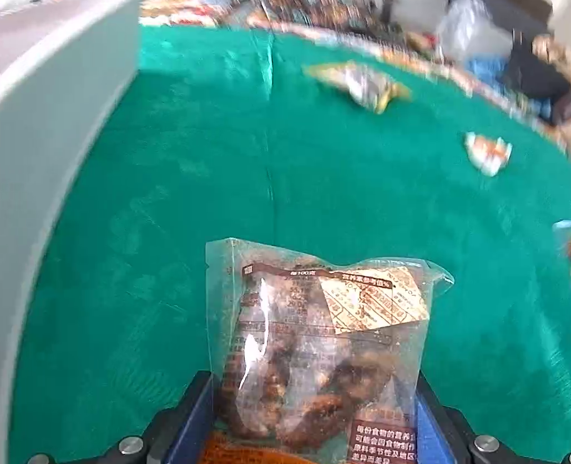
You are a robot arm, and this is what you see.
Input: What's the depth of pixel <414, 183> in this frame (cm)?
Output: Approx. 29.4 centimetres.
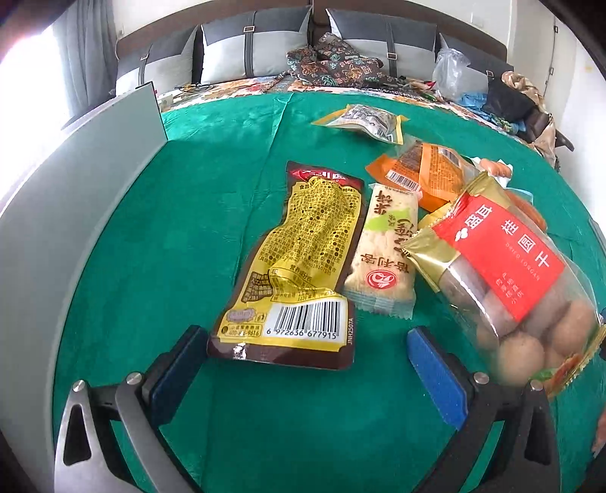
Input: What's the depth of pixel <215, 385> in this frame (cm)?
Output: Approx. 9.7 centimetres.
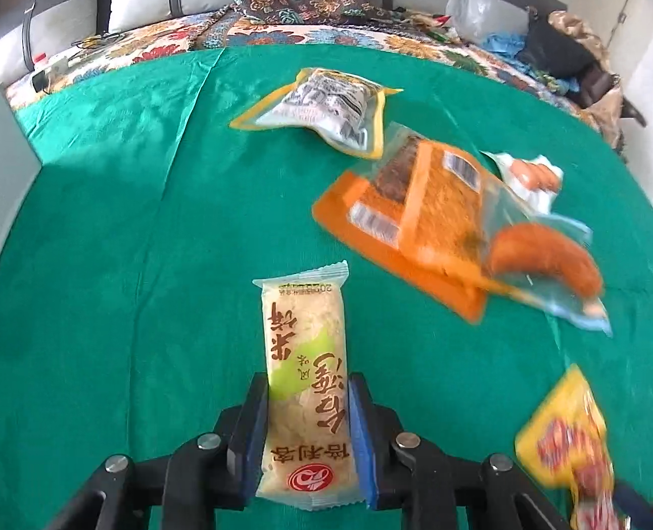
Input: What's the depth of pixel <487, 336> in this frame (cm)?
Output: Approx. 14.3 centimetres.
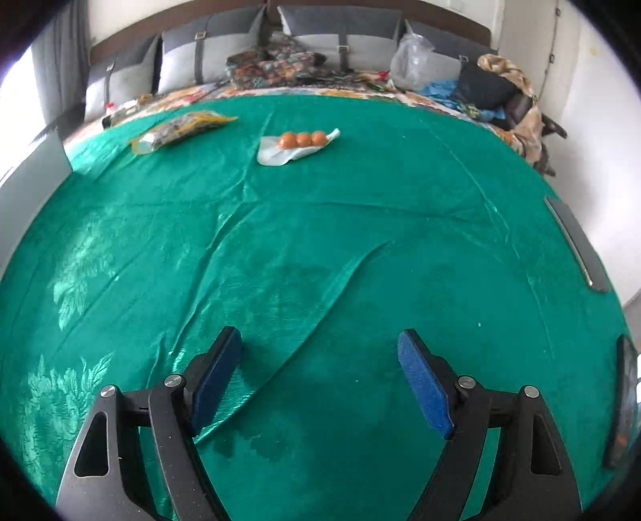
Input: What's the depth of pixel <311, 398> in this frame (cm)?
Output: Approx. 10.7 centimetres.
